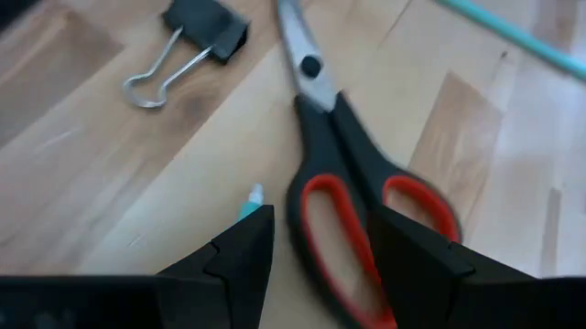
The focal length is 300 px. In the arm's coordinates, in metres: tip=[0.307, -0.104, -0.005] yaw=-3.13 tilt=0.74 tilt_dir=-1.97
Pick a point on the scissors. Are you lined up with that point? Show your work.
Scissors: at (352, 197)
Going straight down, the gripper lands at: (315, 220)
Gap right in the picture ≈ 0.014 m
Gap up in the picture ≈ 0.009 m
Picture right, in the arm's axes = (cos(yaw), sin(yaw)) = (cos(-3.13), sin(-3.13)) = (-1.000, -0.012)
Picture up, in the arm's axes = (-sin(yaw), cos(yaw)) = (0.012, -1.000)
Move = gap right * picture right + gap up * picture up = 0.014 * (-1.000, -0.012) + 0.009 * (0.012, -1.000) = (-0.014, -0.009) m
Target = tip + move = (0.307, -0.104) + (-0.014, -0.009) = (0.293, -0.113) m
Length of the move = sqrt((-0.014)^2 + (-0.009)^2) = 0.017 m
Lined up (within 0.02 m)? 0.017 < 0.02, so yes
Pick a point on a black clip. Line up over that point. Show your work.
Black clip: at (198, 37)
Going straight down, the gripper lands at: (315, 220)
Gap right in the picture ≈ -0.051 m
Gap up in the picture ≈ 0.071 m
Picture right, in the arm's axes = (cos(yaw), sin(yaw)) = (cos(-3.13), sin(-3.13)) = (-1.000, -0.012)
Picture up, in the arm's axes = (-sin(yaw), cos(yaw)) = (0.012, -1.000)
Move = gap right * picture right + gap up * picture up = -0.051 * (-1.000, -0.012) + 0.071 * (0.012, -1.000) = (0.052, -0.070) m
Target = tip + move = (0.307, -0.104) + (0.052, -0.070) = (0.359, -0.174) m
Length of the move = sqrt(0.052^2 + (-0.070)^2) = 0.087 m
Lined up before moving (within 0.02 m)? 0.087 >= 0.02, so no
